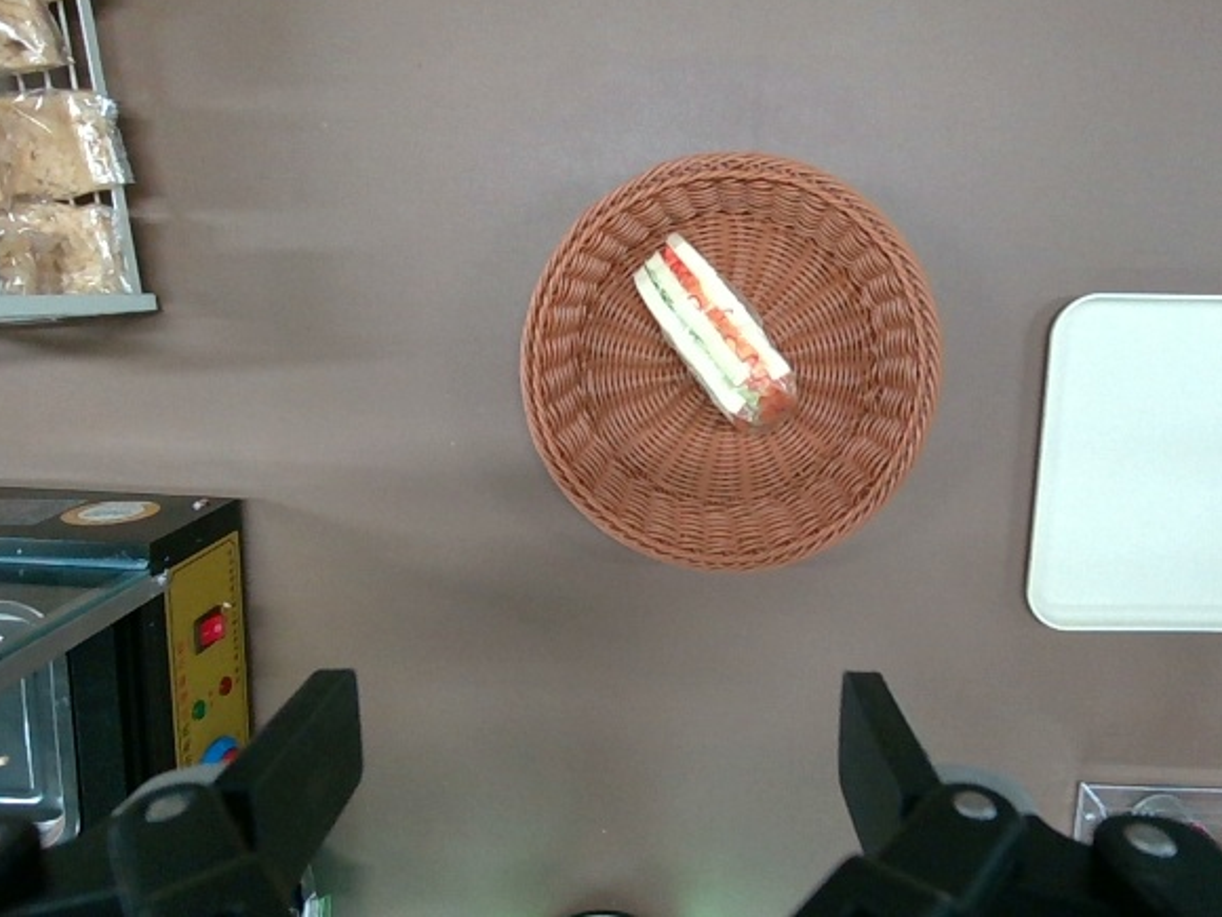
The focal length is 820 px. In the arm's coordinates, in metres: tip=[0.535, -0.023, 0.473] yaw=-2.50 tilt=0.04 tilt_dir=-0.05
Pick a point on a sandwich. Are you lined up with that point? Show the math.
Sandwich: pixel (715, 334)
Going straight down, the gripper lands at: (665, 404)
Error right in the picture ≈ 0.035 m
Error up in the picture ≈ 0.056 m
Picture right, in the arm's axes = (cos(yaw), sin(yaw)) = (cos(-2.50), sin(-2.50)) = (-0.801, -0.598)
Picture up, in the arm's axes = (-sin(yaw), cos(yaw)) = (0.598, -0.801)
Move = error right × picture right + error up × picture up = 0.035 × (-0.801, -0.598) + 0.056 × (0.598, -0.801) = (0.005, -0.066) m
Target = tip + move = (0.535, -0.023) + (0.005, -0.066) = (0.540, -0.089) m
Distance to move = √(0.005² + (-0.066)²) = 0.066 m
Lined up (within 0.02 m)? 0.066 ≥ 0.02, so no
